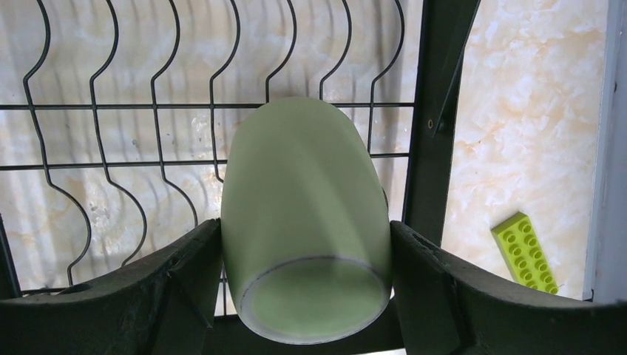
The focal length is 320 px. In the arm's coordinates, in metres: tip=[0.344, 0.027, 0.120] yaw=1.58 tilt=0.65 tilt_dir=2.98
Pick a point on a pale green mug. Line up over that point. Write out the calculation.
Pale green mug: pixel (307, 251)
Going straight down, the gripper lands at: (305, 223)
Error right in the picture ≈ -0.004 m
Error up in the picture ≈ 0.007 m, ignoring height (the point only appears below the landing spot because of the viewpoint)
Picture right, in the arm's axes = (cos(yaw), sin(yaw)) = (cos(1.58), sin(1.58)) = (-0.009, 1.000)
Picture up, in the arm's axes = (-sin(yaw), cos(yaw)) = (-1.000, -0.009)
Move = error right · picture right + error up · picture up = -0.004 · (-0.009, 1.000) + 0.007 · (-1.000, -0.009) = (-0.007, -0.004) m
Goal = tip + move = (0.344, 0.027) + (-0.007, -0.004) = (0.337, 0.023) m
Length of the move = √((-0.007)² + (-0.004)²) = 0.008 m
Lined up before moving (within 0.02 m)? 0.008 < 0.02, so yes
